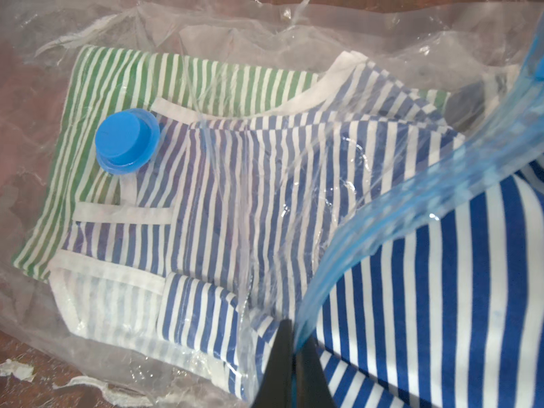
> Tell me the distance between the camera and the surface at (150, 314).
16.6cm
> Determine the additional camera distance of the surface at (29, 55) over the surface at (326, 102).
8.9cm
> Estimate the distance between the camera and the surface at (113, 209).
18.3cm
